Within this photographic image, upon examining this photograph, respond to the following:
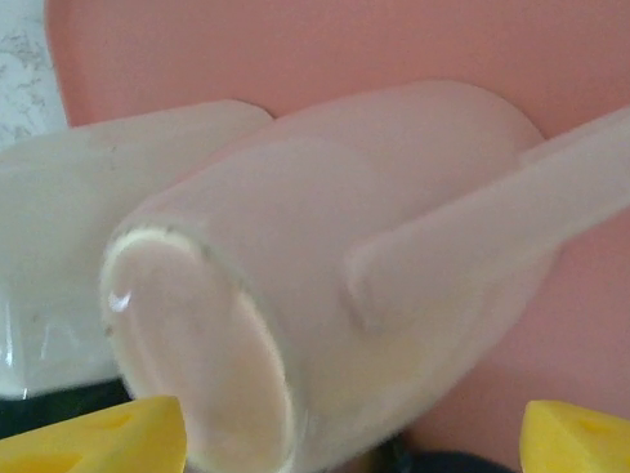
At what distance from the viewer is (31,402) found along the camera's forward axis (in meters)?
0.181

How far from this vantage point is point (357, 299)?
3.29 inches

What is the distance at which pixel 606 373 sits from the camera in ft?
0.478

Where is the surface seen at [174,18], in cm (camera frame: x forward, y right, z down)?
(21.1, -5.8, -9.0)

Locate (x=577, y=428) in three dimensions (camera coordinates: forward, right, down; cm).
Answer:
(7.5, 4.0, 2.9)

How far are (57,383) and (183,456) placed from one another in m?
0.062

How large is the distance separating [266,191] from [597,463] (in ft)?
0.208

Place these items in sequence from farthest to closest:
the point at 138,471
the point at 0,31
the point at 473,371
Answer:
the point at 0,31
the point at 473,371
the point at 138,471

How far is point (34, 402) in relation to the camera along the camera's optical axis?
0.595 ft

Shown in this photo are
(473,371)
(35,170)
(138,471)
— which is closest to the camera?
(138,471)

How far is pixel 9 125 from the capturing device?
13.40 inches

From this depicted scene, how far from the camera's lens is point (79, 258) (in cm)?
13.4

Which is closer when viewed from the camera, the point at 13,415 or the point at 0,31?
the point at 13,415

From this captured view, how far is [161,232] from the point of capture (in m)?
0.088

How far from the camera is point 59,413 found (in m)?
0.184

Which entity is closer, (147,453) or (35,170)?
(147,453)

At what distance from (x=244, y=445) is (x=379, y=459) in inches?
4.64

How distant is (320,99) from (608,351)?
0.124m

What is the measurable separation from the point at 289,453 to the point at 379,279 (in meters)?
0.033

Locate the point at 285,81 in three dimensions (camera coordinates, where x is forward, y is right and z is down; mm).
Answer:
(187, -11, -57)

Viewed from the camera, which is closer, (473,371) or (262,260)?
(262,260)

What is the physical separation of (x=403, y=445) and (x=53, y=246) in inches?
5.63

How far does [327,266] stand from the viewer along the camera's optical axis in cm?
8.4
